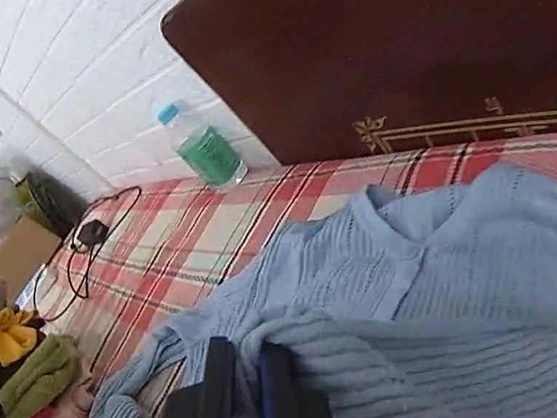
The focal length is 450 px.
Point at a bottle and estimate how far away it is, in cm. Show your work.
Position in the image: (198, 143)
Edge pixels: (185, 161), (216, 130)
Size in pixels = sqrt((216 - 185)^2 + (161 - 130)^2) = 44 px
True size ≈ 6.3 cm
Distance = focal length * true size / size in pixels = 450 * 6.3 / 44 = 64.4 cm
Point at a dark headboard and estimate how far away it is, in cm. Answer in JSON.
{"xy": [357, 38], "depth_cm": 34.4}
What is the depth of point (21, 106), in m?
0.954
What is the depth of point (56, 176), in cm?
130.0
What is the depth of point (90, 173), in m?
1.120
